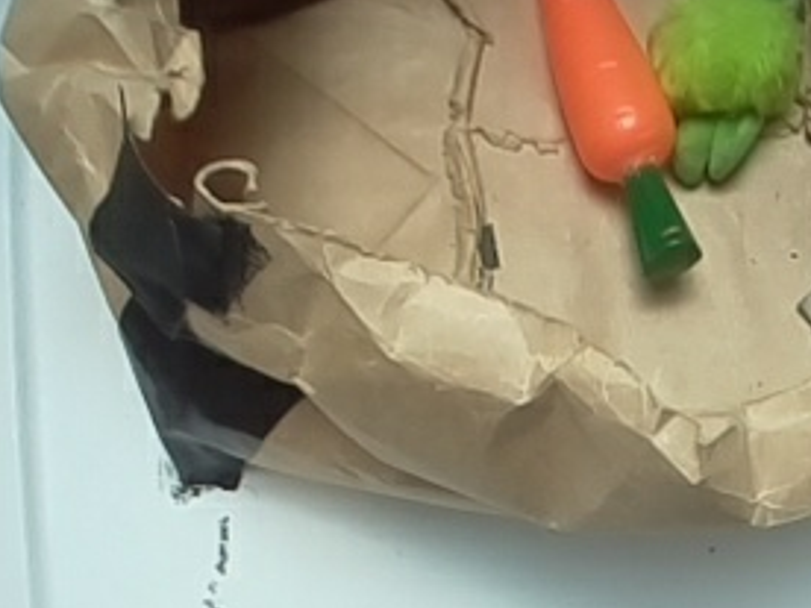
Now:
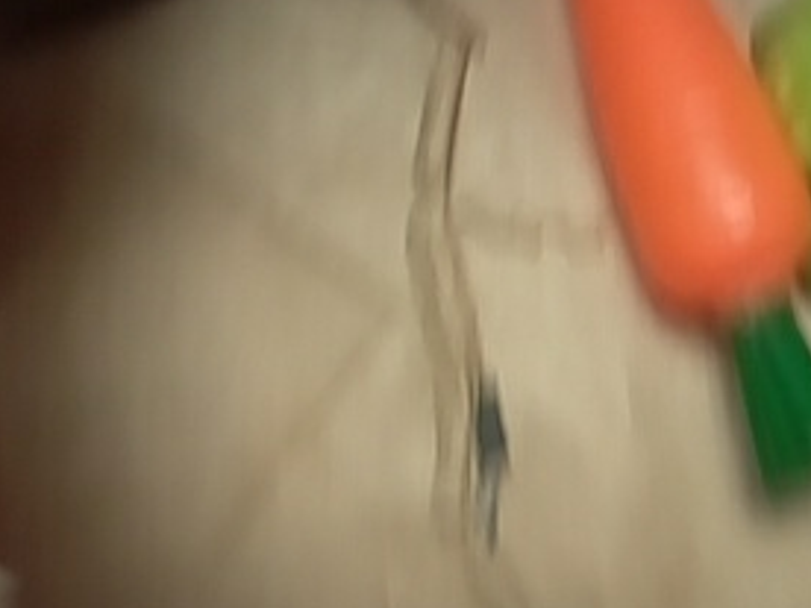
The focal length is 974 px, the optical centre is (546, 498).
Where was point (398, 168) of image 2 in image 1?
[440, 107]
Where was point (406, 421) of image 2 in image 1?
[440, 247]
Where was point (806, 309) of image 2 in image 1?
[673, 184]
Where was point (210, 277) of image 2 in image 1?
[327, 164]
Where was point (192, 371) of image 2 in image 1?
[314, 216]
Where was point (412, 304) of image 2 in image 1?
[446, 181]
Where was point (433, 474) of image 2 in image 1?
[454, 277]
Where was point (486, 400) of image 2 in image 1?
[487, 236]
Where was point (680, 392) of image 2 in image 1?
[601, 233]
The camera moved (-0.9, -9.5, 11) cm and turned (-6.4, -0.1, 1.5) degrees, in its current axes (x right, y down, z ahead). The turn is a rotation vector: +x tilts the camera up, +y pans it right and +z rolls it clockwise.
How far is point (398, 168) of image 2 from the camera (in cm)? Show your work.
Same point in image 1: (440, 107)
Lens distortion: small
With the camera's turn undone = (440, 107) rotated by (6.4, 0.1, -1.5) degrees = (424, -23)
Shift in y = -23 − 168 = -191 px
Pixels from centre = -23 − 498 = -521 px
Depth = (focal length × move down − pixels from centre × move ahead) / shift = (974 × (-9.5) − (-521) × 11) / (-191) = (-9253 − (-5731)) / (-191) = -3522 / (-191) = 18.4 cm
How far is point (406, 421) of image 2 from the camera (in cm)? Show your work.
Same point in image 1: (440, 247)
Lens distortion: small
With the camera's turn undone = (440, 247) rotated by (6.4, 0.1, -1.5) degrees = (430, 130)
Shift in y = 130 − 421 = -291 px
Pixels from centre = 130 − 498 = -368 px
Depth = (focal length × move down − pixels from centre × move ahead) / shift = (974 × (-9.5) − (-368) × 11) / (-291) = (-9253 − (-4048)) / (-291) = -5205 / (-291) = 17.9 cm
